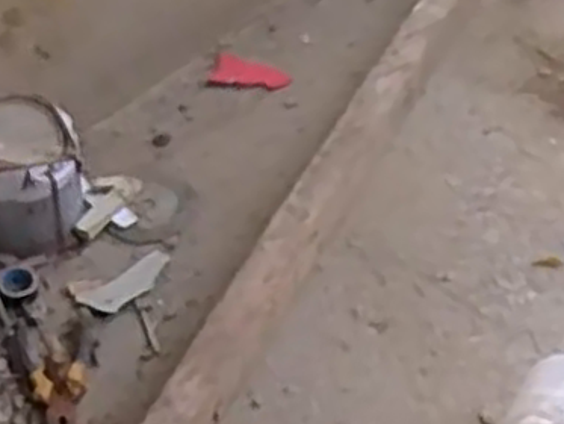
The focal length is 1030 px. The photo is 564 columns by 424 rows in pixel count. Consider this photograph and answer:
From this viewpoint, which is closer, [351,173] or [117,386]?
[117,386]

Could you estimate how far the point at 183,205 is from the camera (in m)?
1.085

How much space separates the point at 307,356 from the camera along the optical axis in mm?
964

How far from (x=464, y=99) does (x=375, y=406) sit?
1.404 feet

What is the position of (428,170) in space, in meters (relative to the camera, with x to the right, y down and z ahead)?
(0.159, -0.045, 1.130)

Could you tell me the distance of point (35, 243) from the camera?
3.473 feet

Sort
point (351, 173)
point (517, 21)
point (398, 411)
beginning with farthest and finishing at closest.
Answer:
point (517, 21), point (351, 173), point (398, 411)

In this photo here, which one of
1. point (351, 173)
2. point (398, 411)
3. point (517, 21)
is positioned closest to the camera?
point (398, 411)

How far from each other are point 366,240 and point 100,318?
0.284 m

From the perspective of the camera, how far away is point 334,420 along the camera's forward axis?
913mm

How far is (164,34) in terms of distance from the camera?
3.885 feet

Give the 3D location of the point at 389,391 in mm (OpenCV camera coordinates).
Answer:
(97, 162, 936)

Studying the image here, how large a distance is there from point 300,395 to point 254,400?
0.041m

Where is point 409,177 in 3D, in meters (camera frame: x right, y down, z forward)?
(0.136, -0.037, 1.116)

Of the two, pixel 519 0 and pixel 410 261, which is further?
pixel 519 0

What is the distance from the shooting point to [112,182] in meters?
1.109

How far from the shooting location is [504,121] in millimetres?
1183

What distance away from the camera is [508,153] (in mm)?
1150

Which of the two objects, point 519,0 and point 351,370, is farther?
point 519,0

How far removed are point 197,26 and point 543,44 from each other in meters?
0.423

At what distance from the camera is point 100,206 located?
1.081 meters

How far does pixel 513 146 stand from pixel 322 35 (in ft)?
0.944

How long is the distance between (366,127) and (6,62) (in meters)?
0.379
